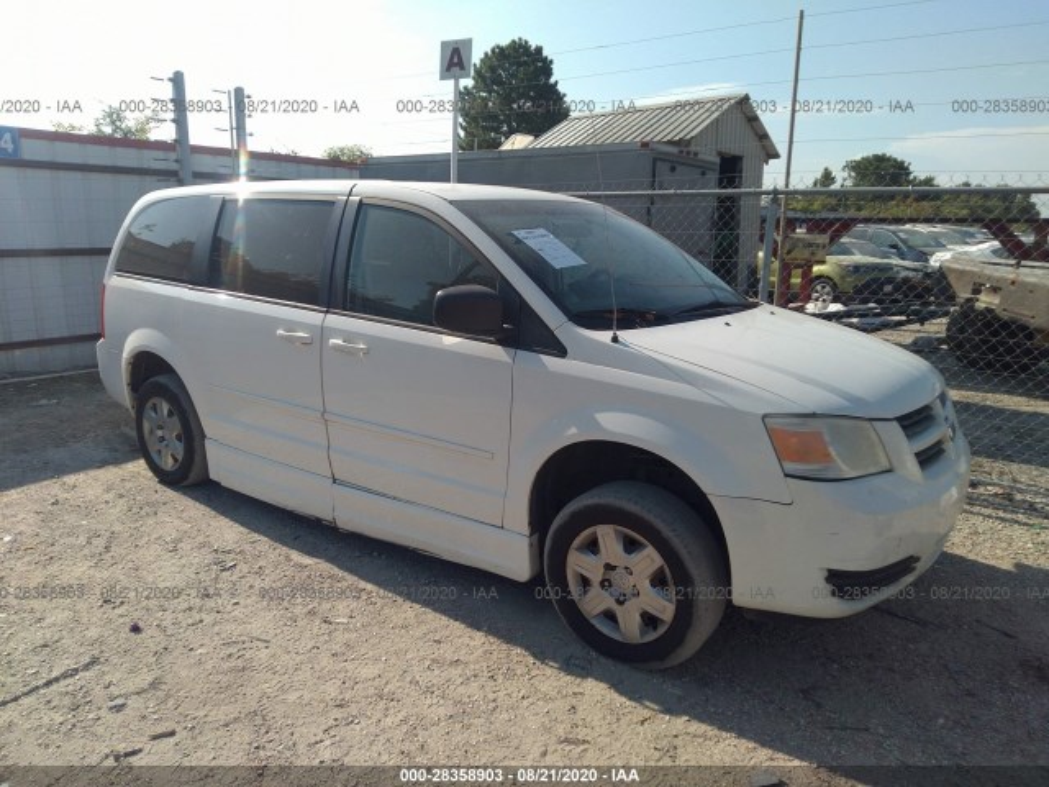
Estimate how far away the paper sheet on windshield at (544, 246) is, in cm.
343.4
